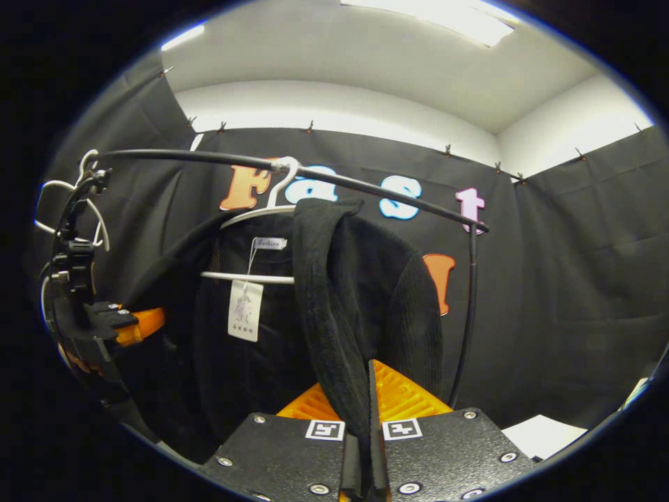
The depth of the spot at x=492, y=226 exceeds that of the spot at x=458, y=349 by 7.4 in.
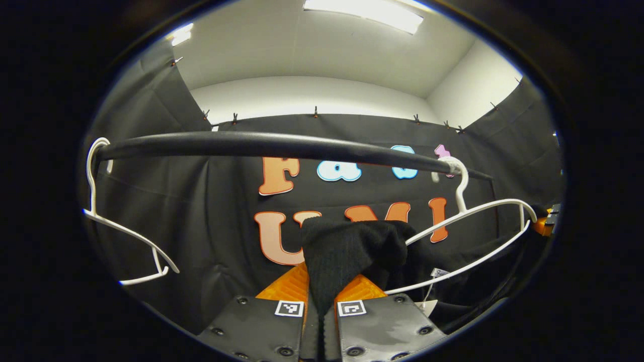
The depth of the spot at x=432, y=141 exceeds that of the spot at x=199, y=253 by 13.7 in.
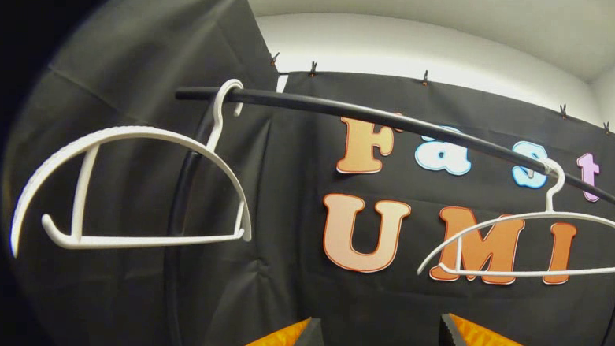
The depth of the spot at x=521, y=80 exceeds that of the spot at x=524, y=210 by 25.1 in.
